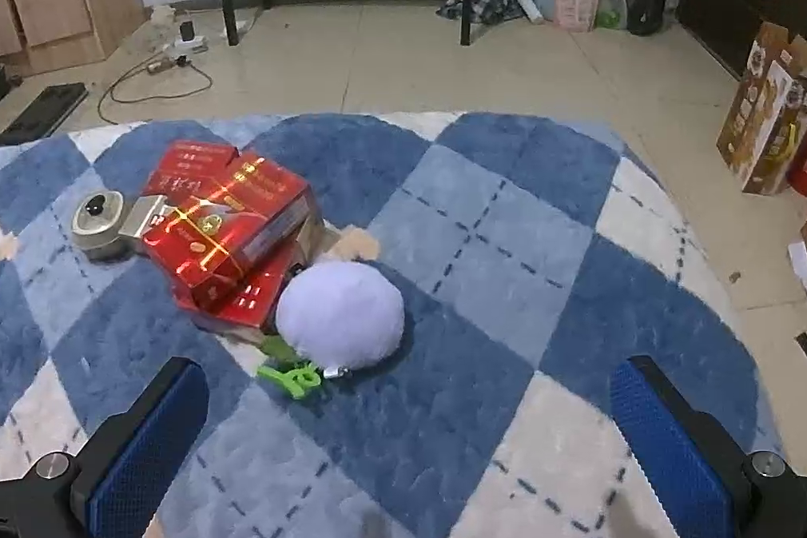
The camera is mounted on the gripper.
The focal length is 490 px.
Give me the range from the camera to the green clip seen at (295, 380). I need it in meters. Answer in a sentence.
The range from the camera to the green clip seen at (295, 380) is 0.234 meters.
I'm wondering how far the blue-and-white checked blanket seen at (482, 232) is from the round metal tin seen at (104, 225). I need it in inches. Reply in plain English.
Straight-line distance, the round metal tin seen at (104, 225) to the blue-and-white checked blanket seen at (482, 232): 10.2 inches.
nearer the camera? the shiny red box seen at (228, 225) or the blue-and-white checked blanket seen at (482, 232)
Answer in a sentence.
Of the two, the shiny red box seen at (228, 225) and the blue-and-white checked blanket seen at (482, 232), the one nearest the camera is the shiny red box.
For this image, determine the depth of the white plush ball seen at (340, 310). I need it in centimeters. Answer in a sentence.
In this image, the depth of the white plush ball seen at (340, 310) is roughly 24.5 centimeters.
